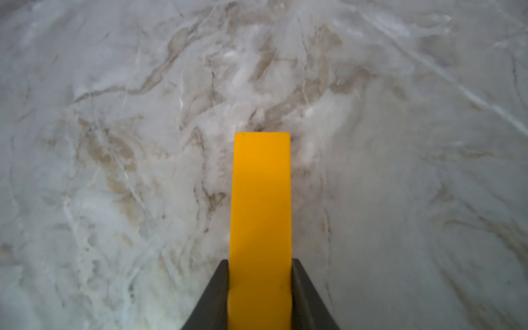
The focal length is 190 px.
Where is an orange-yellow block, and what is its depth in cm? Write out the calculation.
Position in the image: (259, 298)
Opposite edges: (230, 231), (291, 231)
Size in pixels = 291 - 230 = 61 px
Real size ≈ 2.8 cm
Depth = focal length * real size / size in pixels = 190 * 2.8 / 61 = 8.7 cm
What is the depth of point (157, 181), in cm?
10.8
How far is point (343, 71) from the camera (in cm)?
11.8
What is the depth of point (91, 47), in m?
0.125
